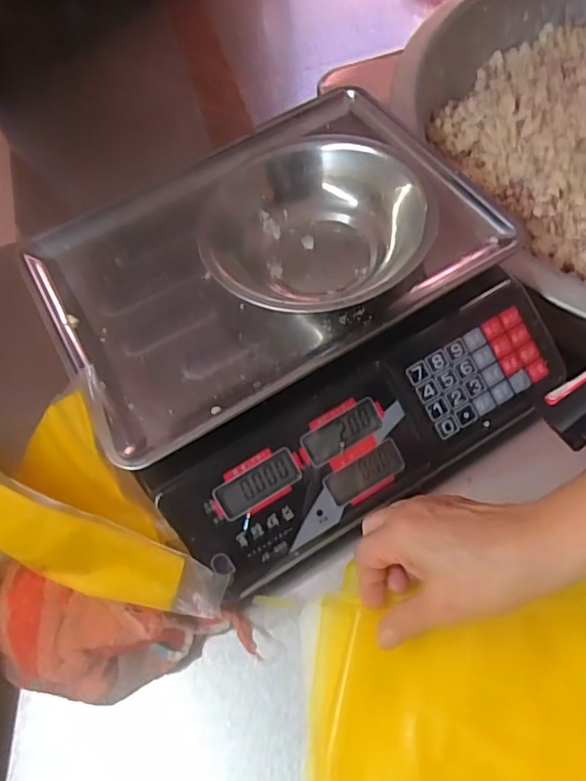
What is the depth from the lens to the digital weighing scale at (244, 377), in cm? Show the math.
Edges: (99, 439), (515, 226)
Real size across the view ≈ 36.5 cm
Size in the image = √((515 - 99)² + (439 - 226)²) = 467 px
Focal length ≈ 580 px
Depth = focal length × real size / size in the image = 580 × 36.5 / 467 = 45.3 cm
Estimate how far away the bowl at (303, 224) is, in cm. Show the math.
Edges: (199, 221), (438, 221)
Real size across the view ≈ 18.3 cm
Size in the image = 438 - 199 = 239 px
Depth = focal length × real size / size in the image = 580 × 18.3 / 239 = 44.4 cm
